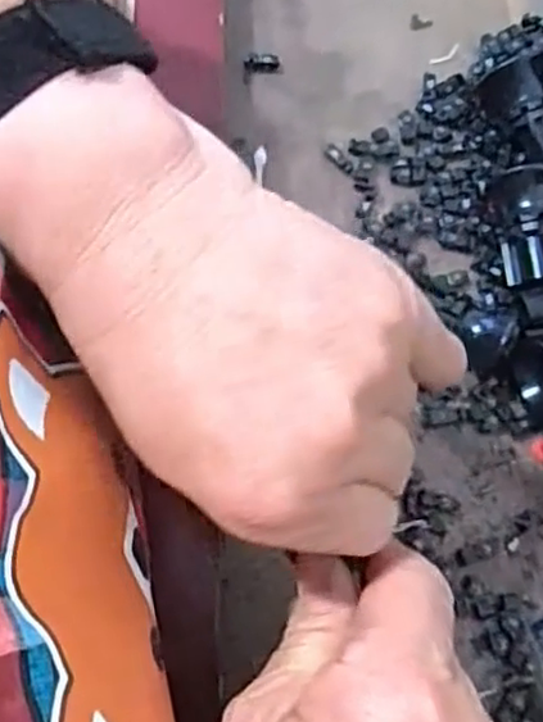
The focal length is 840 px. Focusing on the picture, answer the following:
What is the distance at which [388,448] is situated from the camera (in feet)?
0.72

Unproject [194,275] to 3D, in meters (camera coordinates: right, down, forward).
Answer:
(-0.018, -0.021, 0.195)

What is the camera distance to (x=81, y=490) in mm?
205

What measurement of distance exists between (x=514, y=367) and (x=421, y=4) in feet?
0.59

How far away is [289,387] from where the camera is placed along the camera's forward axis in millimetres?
193

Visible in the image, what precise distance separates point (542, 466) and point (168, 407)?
7.34 inches

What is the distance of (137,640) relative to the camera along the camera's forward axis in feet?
0.69

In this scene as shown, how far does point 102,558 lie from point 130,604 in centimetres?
1.6

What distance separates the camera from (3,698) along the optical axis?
15.9 centimetres

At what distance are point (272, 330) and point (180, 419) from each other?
30mm

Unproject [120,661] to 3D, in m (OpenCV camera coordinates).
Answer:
(-0.035, 0.069, 0.199)

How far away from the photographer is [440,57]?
1.240ft

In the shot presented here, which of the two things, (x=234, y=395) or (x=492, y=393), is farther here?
(x=492, y=393)

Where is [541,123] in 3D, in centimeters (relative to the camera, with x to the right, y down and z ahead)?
(11.2, -9.9, 34.8)

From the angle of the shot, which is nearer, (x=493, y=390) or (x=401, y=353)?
(x=401, y=353)

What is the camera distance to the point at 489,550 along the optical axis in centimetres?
31.8

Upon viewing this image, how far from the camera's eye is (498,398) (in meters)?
0.33

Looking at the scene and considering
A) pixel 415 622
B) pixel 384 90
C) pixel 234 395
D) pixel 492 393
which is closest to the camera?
pixel 234 395

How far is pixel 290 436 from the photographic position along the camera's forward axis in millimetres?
191

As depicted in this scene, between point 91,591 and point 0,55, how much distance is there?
128 millimetres

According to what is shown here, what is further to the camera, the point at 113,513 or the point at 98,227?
the point at 113,513

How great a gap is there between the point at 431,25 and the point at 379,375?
24.7 cm

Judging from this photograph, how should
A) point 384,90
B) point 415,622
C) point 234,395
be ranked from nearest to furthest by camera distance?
1. point 234,395
2. point 415,622
3. point 384,90
